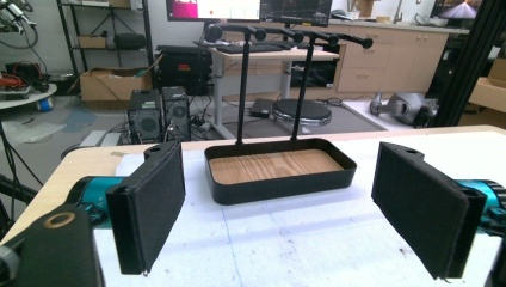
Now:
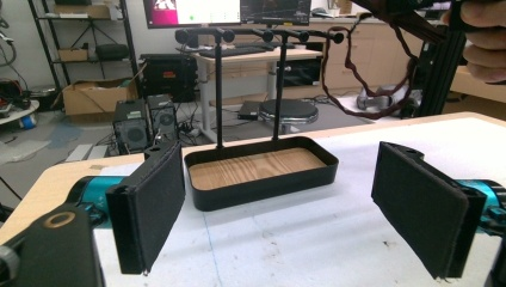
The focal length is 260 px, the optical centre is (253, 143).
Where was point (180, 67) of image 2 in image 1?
[196, 61]
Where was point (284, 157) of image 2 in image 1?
[301, 157]
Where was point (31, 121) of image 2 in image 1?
[48, 104]
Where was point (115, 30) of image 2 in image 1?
[134, 20]
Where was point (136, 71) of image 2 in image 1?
[152, 61]
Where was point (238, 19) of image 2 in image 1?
[257, 16]
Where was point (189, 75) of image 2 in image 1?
[204, 69]
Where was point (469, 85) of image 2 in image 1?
[488, 98]
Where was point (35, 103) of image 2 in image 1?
[53, 87]
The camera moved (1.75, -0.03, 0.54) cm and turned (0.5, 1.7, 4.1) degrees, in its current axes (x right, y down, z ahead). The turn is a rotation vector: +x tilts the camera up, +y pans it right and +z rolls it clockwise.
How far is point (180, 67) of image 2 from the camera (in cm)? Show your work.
Same point in image 1: (196, 61)
Lens distortion: small
Corrected for the turn = (196, 61) rotated by (-0.5, -1.7, -4.1) degrees = (182, 67)
Disparity in x = 182 − 180 = 2 px, too small to triangulate
Depth ≈ 259.1 cm
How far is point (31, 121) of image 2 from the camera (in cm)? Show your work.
Same point in image 1: (48, 104)
Lens distortion: small
Corrected for the turn = (48, 104) rotated by (-0.5, -1.7, -4.1) degrees = (33, 121)
Disparity in x = 33 − 31 = 2 px, too small to triangulate
Depth ≈ 222.8 cm
